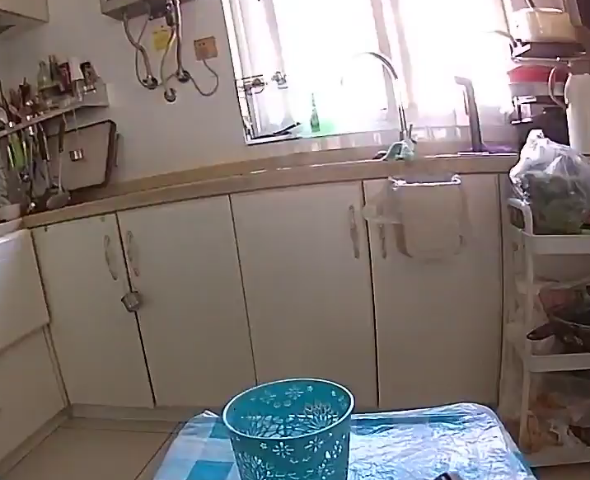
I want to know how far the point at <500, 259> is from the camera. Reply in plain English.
The distance between the lens and the point at <500, 259> is 129.8 cm.
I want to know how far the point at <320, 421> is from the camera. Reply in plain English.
The distance between the lens and the point at <320, 421> is 54.0 cm.
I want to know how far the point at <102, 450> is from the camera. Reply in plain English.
The distance between the lens and the point at <102, 450> is 145.5 cm.
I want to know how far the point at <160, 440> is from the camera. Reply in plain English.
The distance between the lens and the point at <160, 440> is 149.7 cm.
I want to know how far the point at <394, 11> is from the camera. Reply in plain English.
The distance between the lens and the point at <394, 11> is 180.2 cm.
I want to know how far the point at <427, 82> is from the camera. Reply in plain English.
The distance between the lens and the point at <427, 82> is 182.4 cm.
